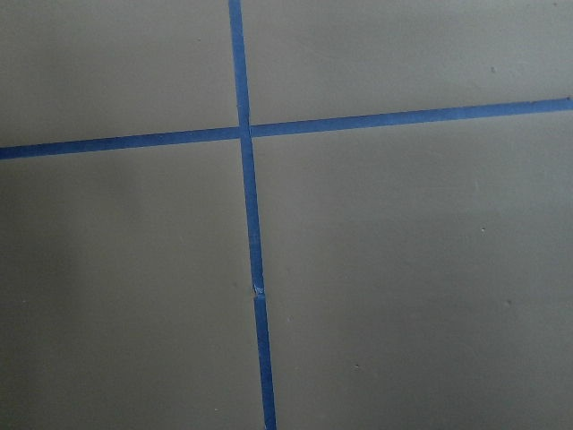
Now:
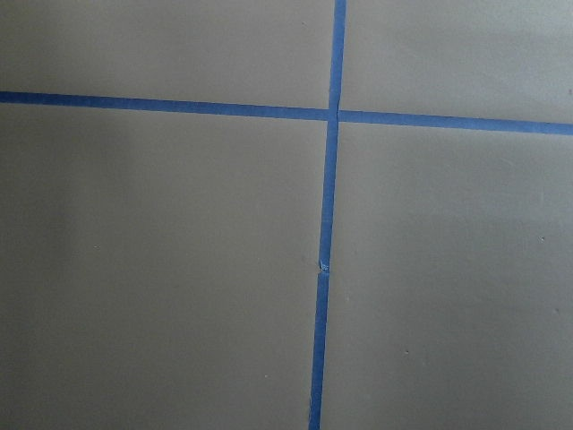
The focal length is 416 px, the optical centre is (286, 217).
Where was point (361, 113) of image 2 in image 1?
[273, 125]
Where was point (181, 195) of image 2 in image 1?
[101, 237]
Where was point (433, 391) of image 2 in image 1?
[390, 402]
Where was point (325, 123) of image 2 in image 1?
[238, 141]
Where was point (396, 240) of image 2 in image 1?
[329, 252]
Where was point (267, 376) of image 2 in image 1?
[217, 409]
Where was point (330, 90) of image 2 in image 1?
[238, 105]
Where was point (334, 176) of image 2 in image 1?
[255, 195]
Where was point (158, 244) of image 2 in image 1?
[86, 289]
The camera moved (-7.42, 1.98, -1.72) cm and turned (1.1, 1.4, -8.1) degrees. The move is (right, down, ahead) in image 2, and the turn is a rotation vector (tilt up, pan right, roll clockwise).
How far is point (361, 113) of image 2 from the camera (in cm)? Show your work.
Match in image 1: (273, 125)
Lens distortion: small
Corrected for the turn = (273, 125) rotated by (-1.1, -1.4, 8.1) degrees = (275, 132)
Parallax in x = 275 − 361 = -86 px
Pixels from centre = 275 − 286 = -11 px
Depth = (focal length × move right − pixels from centre × move ahead) / parallax = (416 × (-7.42) − (-11) × (-1.72)) / (-86) = (-3086.72 − 18.92) / (-86) = -3105.64 / (-86) = 36.1 cm
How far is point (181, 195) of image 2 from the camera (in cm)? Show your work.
Match in image 1: (101, 237)
Lens distortion: small
Corrected for the turn = (101, 237) rotated by (-1.1, -1.4, 8.1) degrees = (87, 218)
Parallax in x = 87 − 181 = -94 px
Pixels from centre = 87 − 286 = -199 px
Depth = (focal length × move right − pixels from centre × move ahead) / parallax = (416 × (-7.42) − (-199) × (-1.72)) / (-94) = (-3086.72 − 342.28) / (-94) = -3429 / (-94) = 36.5 cm
